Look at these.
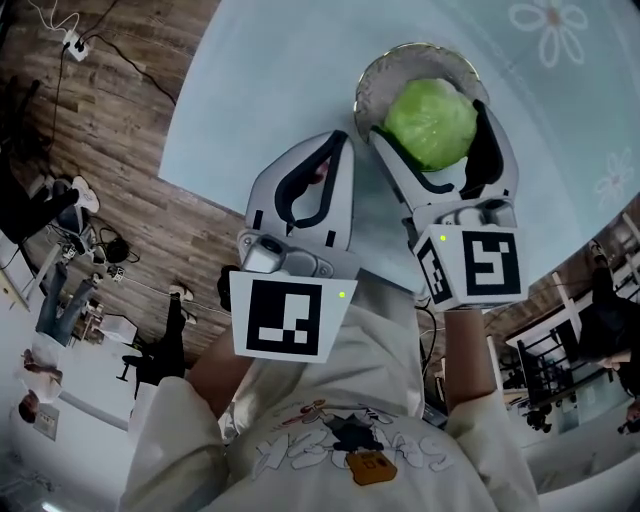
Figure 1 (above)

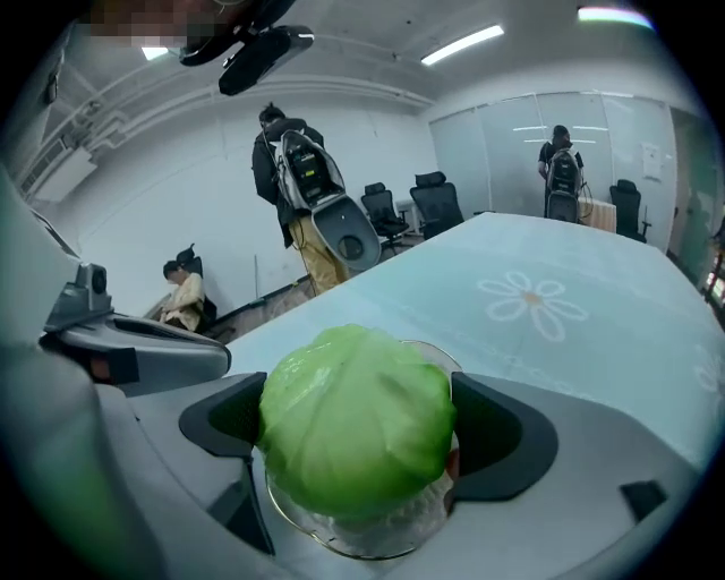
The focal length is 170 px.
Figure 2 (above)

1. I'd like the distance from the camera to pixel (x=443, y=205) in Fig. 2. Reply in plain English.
About 1.50 meters.
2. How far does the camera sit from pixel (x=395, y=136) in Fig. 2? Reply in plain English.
Its depth is about 2.37 meters.
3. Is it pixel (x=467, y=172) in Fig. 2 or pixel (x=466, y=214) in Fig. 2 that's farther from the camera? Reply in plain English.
I think pixel (x=466, y=214) in Fig. 2.
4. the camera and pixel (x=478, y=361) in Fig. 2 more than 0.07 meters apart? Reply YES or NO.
YES
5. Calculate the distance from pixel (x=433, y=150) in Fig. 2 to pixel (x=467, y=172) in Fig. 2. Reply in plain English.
I'd say 0.90 meters.
